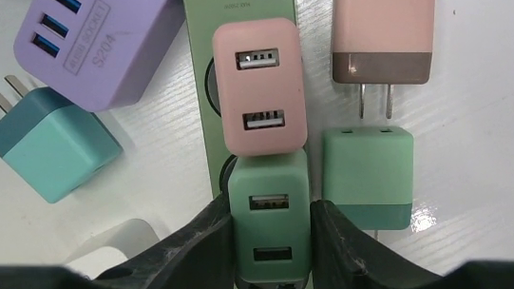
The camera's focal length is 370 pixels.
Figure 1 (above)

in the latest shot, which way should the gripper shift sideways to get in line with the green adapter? right
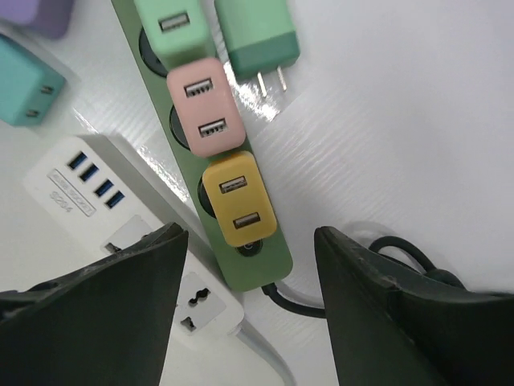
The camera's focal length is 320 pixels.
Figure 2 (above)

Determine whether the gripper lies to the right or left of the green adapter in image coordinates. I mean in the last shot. right
